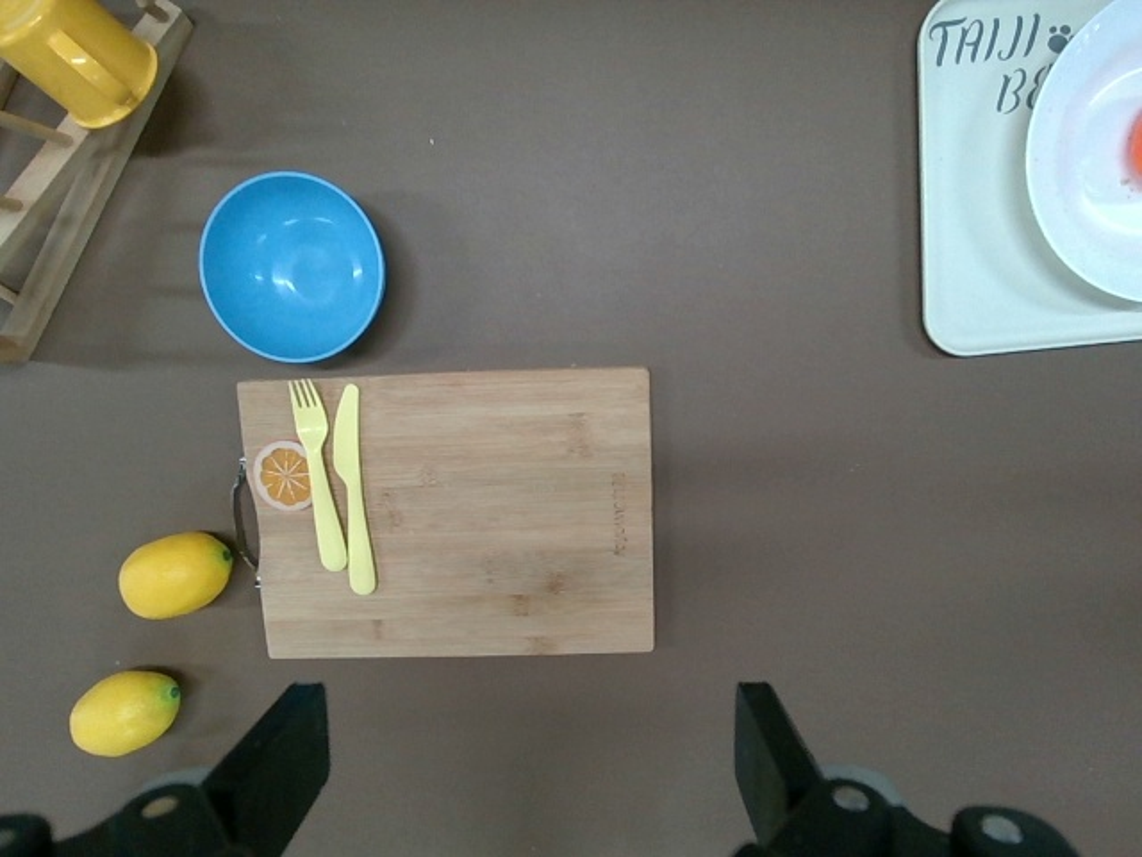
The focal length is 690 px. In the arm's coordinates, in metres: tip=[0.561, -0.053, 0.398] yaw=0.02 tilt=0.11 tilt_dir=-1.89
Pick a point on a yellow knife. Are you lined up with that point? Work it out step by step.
Yellow knife: pixel (347, 429)
Where the gripper would land: (581, 421)
Gap right in the picture: about -0.186 m
Gap up in the picture: about -0.004 m
Picture right, in the arm's axes = (cos(yaw), sin(yaw)) = (cos(0.02), sin(0.02)) = (1.000, 0.020)
Picture up, in the arm's axes = (-sin(yaw), cos(yaw)) = (-0.020, 1.000)
Move = gap right * picture right + gap up * picture up = -0.186 * (1.000, 0.020) + (-0.004) * (-0.020, 1.000) = (-0.186, -0.008) m
Target = tip + move = (0.561, -0.053) + (-0.186, -0.008) = (0.375, -0.061) m
Length of the move = sqrt((-0.186)^2 + (-0.008)^2) = 0.186 m
Lined up (within 0.02 m)? 0.186 >= 0.02, so no
